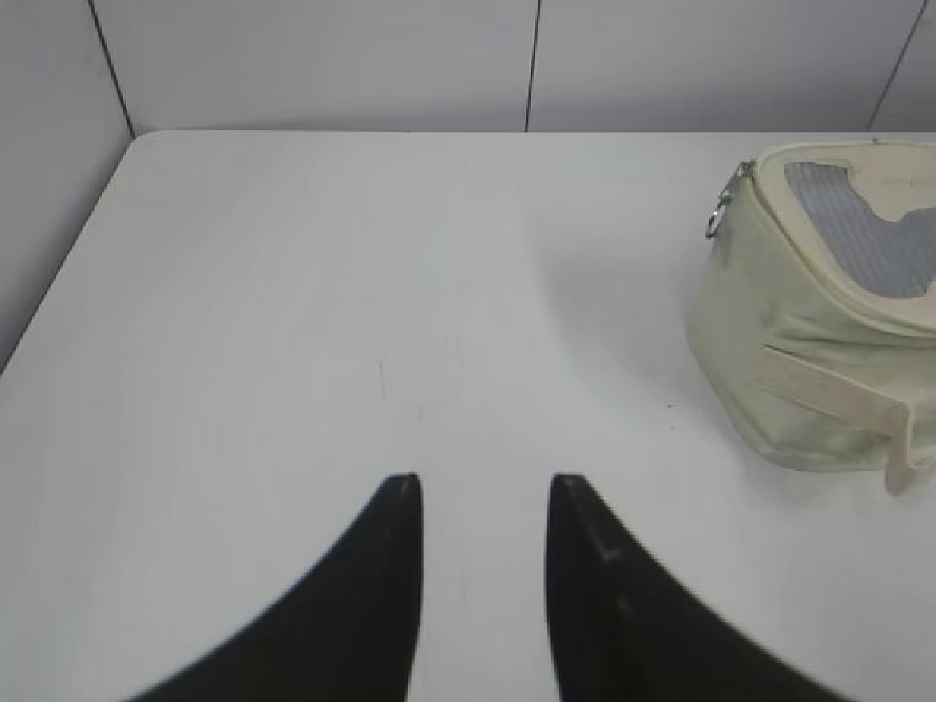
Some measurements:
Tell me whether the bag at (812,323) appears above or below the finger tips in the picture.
The bag at (812,323) appears above the finger tips in the picture.
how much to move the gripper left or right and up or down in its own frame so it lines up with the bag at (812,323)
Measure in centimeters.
The sideways and vertical offset from the gripper's axis to the bag at (812,323) is 14.4 centimeters right and 3.4 centimeters down.
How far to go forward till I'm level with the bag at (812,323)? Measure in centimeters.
The remaining forward travel before the fingers are even with the bag at (812,323) is 19.4 centimeters.
